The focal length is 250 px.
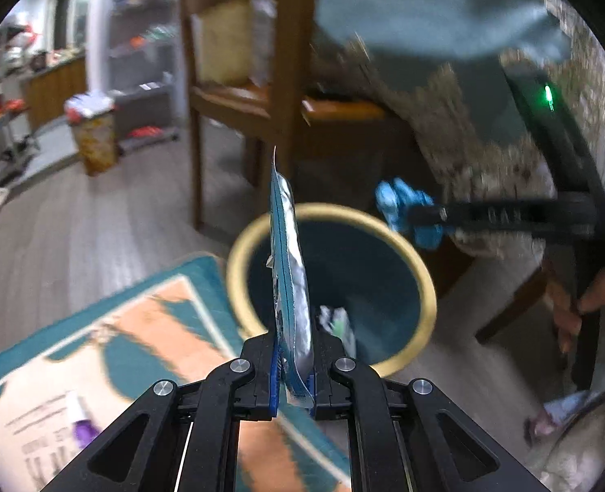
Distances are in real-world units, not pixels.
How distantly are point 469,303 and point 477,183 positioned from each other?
20.39 inches

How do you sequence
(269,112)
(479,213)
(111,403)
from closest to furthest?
(479,213) < (111,403) < (269,112)

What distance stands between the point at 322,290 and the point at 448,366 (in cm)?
38.6

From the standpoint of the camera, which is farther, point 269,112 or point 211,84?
point 211,84

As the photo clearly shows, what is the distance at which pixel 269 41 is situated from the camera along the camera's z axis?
0.330 meters

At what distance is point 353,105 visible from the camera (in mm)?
331

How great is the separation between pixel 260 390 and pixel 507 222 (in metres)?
0.132

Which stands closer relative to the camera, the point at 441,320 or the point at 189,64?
the point at 189,64

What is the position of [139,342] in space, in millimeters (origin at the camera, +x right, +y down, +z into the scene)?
(-183, 107, 222)

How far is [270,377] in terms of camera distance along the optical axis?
0.074 meters

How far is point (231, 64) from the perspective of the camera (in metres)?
0.336

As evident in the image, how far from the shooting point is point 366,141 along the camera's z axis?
15.05 inches

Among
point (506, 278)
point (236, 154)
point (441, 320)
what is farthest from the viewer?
point (236, 154)

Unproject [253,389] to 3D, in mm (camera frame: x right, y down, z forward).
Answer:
(-15, 45, 69)

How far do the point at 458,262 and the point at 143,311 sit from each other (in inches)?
19.02

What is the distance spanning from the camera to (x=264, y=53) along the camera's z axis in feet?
1.145

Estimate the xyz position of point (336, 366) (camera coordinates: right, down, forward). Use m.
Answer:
(0.012, 0.040, 0.076)

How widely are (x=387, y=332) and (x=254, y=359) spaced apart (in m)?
0.343

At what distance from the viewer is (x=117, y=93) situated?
752 mm

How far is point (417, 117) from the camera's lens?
0.333 metres

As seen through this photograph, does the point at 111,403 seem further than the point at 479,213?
Yes

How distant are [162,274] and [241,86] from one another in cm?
33.6

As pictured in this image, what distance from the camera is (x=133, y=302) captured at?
0.825ft
